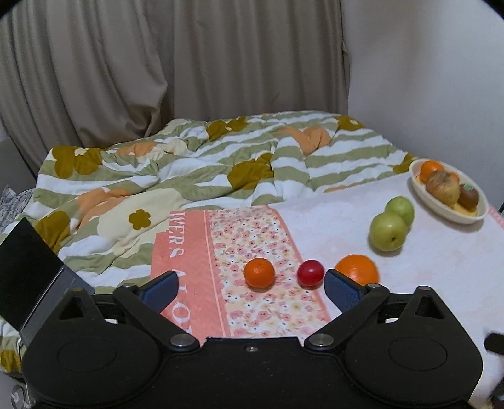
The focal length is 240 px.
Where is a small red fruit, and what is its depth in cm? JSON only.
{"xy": [311, 272], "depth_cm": 25.7}
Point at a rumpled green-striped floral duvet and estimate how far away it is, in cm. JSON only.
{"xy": [188, 170], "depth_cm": 81.9}
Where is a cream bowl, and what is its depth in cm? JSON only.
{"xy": [441, 205], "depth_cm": 30.4}
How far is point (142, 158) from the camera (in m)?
0.88
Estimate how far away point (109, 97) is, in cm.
95.1
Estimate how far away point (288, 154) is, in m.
0.79
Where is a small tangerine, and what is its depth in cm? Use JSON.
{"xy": [259, 272], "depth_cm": 25.9}
